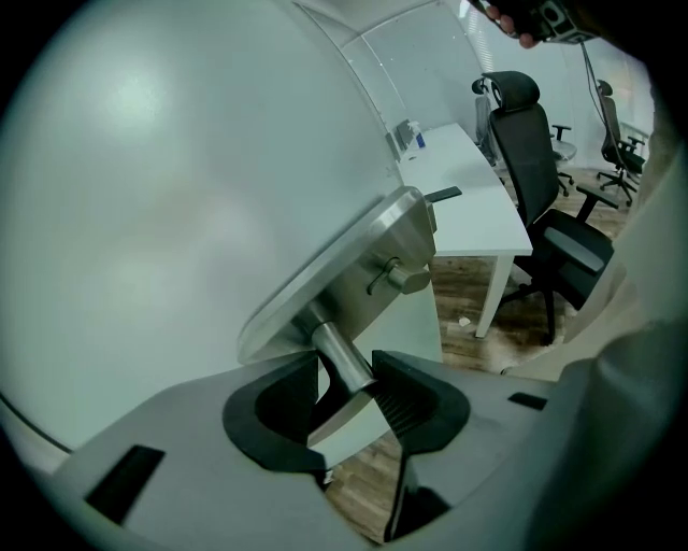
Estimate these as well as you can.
In the depth comparison of the spot at <435, 274> and the spot at <459, 343>, the closer one is the spot at <459, 343>.
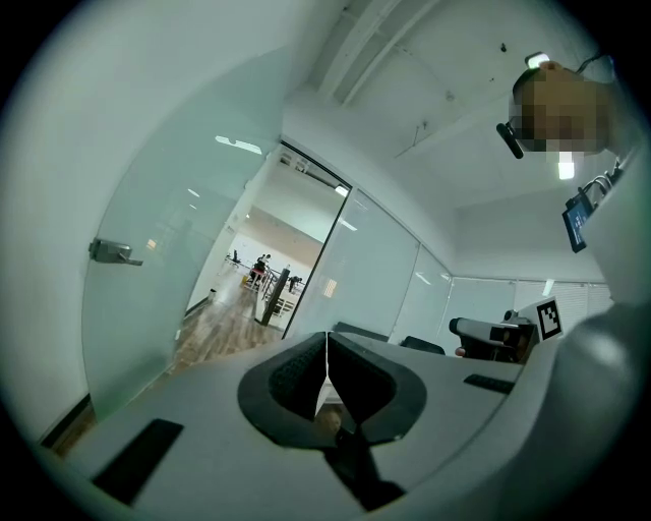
In the depth comparison of the spot at <369, 175> and the spot at <437, 299>, the closer one is the spot at <369, 175>.
